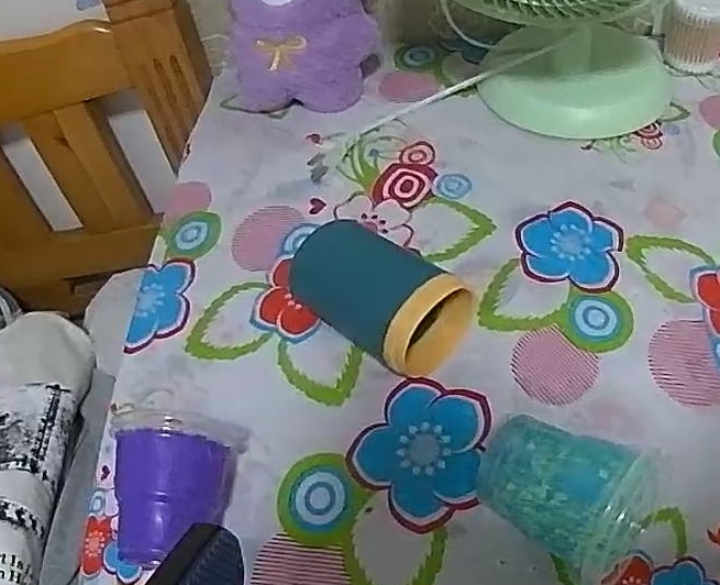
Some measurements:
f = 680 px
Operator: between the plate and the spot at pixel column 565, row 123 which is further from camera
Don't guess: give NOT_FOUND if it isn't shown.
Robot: NOT_FOUND
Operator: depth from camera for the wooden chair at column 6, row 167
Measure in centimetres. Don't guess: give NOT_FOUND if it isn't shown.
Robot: Looks like 78.1 cm.
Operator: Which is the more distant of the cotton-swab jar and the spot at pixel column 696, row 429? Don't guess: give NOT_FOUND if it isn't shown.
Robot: The cotton-swab jar lies farther out.
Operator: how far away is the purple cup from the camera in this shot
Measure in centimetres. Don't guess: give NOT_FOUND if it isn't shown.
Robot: 34.2 cm, roughly.
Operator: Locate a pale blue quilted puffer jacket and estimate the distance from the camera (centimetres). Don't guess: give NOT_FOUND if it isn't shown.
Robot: NOT_FOUND
